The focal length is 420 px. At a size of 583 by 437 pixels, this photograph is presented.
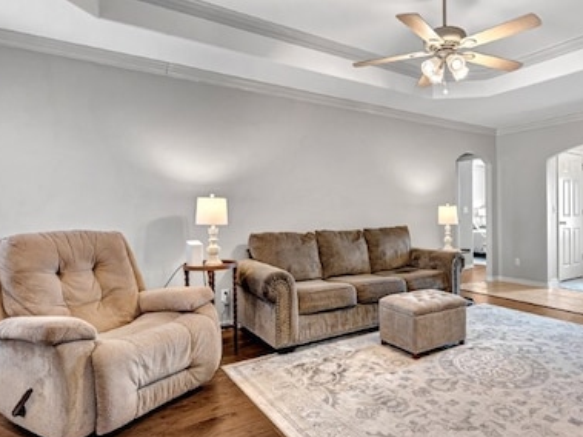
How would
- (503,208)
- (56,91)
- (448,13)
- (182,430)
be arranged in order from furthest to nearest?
(503,208) → (56,91) → (448,13) → (182,430)

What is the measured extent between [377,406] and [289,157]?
2.90m

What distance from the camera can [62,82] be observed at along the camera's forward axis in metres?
3.73

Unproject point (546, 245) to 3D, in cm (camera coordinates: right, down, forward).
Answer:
(374, 40, 556)

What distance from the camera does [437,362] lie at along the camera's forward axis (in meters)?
3.03

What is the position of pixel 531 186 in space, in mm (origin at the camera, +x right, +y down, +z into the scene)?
(3621, -477, 5771)

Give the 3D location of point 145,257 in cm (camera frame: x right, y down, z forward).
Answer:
(-124, 35, 403)

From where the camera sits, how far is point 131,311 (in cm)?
313

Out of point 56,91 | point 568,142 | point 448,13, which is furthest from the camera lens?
point 568,142

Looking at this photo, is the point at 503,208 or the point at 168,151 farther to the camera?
the point at 503,208

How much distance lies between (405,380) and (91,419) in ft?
5.93

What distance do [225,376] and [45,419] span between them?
1101mm

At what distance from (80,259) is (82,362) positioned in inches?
38.6

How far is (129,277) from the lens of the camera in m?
3.25

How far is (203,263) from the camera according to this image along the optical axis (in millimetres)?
3791

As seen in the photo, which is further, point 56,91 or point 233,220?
point 233,220

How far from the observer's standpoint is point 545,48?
11.9ft

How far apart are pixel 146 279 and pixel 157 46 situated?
1.97 meters

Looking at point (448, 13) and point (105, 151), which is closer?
point (448, 13)

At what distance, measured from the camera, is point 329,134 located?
4920 millimetres

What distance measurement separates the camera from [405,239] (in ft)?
16.2

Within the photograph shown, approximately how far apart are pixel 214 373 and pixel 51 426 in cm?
90

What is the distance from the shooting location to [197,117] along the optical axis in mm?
4236
